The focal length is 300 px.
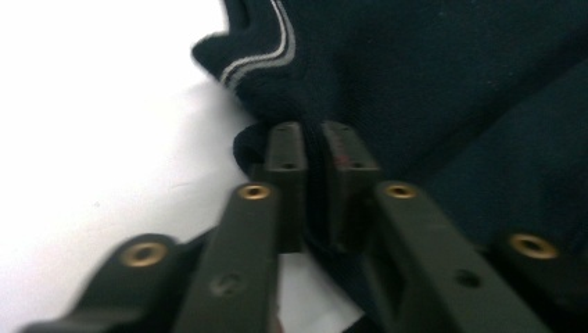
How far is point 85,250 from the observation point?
5.03 inches

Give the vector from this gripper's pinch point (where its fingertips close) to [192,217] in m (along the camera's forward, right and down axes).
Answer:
(0.034, -0.053, 0.028)

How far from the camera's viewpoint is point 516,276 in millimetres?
58

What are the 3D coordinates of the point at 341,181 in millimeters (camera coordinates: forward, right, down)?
(86, 14, 4)

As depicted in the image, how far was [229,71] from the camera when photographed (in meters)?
0.131

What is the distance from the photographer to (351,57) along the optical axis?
16.5 centimetres

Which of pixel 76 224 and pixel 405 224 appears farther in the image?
pixel 76 224

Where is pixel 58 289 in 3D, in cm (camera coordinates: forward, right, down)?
(12.1, -9.6, 5.0)

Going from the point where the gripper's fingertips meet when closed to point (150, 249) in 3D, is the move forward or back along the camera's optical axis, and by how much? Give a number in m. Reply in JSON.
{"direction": "back", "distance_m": 0.045}

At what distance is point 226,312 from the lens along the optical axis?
0.047m

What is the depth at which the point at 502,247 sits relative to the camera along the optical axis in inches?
2.48

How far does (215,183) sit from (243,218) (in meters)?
0.085

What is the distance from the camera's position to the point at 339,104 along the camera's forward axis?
0.151 m

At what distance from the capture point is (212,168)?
149mm

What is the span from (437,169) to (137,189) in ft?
0.502

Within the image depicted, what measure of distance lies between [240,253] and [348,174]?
1.59 inches

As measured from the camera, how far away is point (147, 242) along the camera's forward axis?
0.064m

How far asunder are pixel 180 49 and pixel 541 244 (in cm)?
17.3

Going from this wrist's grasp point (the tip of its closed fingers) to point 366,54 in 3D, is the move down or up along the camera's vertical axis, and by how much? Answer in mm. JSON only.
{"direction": "up", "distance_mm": 57}

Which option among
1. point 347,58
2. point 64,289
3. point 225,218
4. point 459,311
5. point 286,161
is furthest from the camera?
point 347,58

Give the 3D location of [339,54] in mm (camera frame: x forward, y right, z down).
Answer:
(163, 24, -61)

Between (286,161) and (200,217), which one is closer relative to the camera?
(286,161)

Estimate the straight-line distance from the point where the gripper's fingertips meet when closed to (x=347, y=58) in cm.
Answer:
8.2

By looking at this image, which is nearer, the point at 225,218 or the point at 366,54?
the point at 225,218

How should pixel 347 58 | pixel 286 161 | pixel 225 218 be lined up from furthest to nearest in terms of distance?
pixel 347 58
pixel 286 161
pixel 225 218

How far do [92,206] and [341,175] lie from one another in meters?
0.115

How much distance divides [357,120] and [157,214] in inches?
4.22
